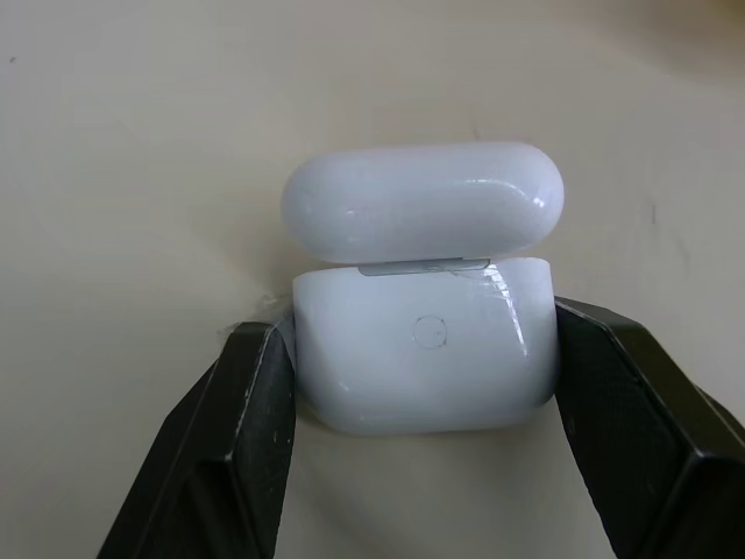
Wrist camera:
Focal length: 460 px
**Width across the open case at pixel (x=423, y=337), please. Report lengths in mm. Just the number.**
50

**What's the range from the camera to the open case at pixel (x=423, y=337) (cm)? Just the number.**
8.4

